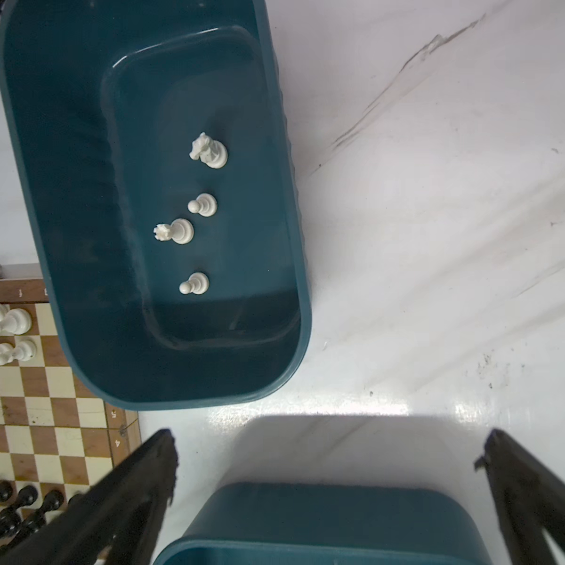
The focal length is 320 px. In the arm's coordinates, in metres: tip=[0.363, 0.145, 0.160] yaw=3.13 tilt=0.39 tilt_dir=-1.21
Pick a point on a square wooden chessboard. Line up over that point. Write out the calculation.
Square wooden chessboard: at (11, 422)
Going straight down, the gripper lands at: (353, 317)
Gap right in the picture ≈ -0.300 m
Gap up in the picture ≈ -0.096 m
Picture right, in the arm's axes = (cos(yaw), sin(yaw)) = (cos(3.13), sin(3.13)) = (-1.000, 0.012)
Picture up, in the arm's axes = (-sin(yaw), cos(yaw)) = (-0.012, -1.000)
Move = gap right × picture right + gap up × picture up = -0.300 × (-1.000, 0.012) + (-0.096) × (-0.012, -1.000) = (0.301, 0.092) m
New position = tip + move = (0.363, 0.145) + (0.301, 0.092) = (0.664, 0.237) m
Length of the move = √(0.301² + 0.092²) = 0.315 m
Already lined up (within 0.02 m)? 0.315 ≥ 0.02, so no
